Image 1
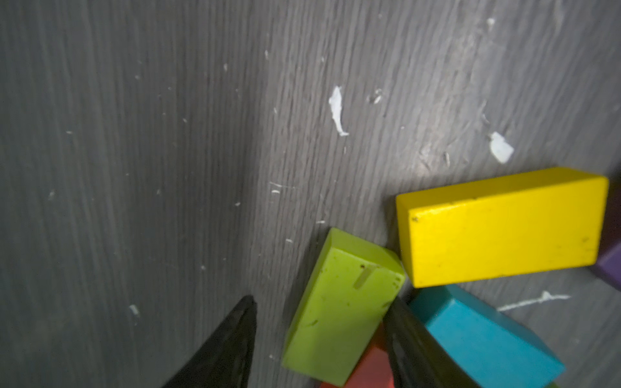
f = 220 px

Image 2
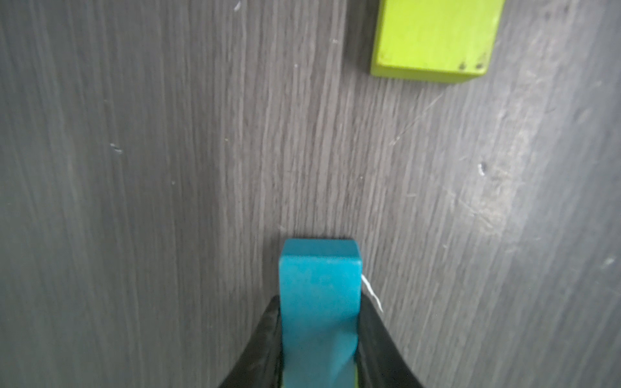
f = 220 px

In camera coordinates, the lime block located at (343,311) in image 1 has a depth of 8.2 cm.
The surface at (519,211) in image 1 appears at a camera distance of 6.8 cm.
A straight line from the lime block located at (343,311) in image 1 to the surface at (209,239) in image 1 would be 6.2 cm long.
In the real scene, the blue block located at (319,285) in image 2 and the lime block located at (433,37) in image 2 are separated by 7.6 cm, point to point.
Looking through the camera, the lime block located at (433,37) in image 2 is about 5.6 cm away.
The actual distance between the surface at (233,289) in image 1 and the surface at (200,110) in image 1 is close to 7.5 cm.
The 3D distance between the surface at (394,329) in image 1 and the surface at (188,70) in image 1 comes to 11.4 cm.
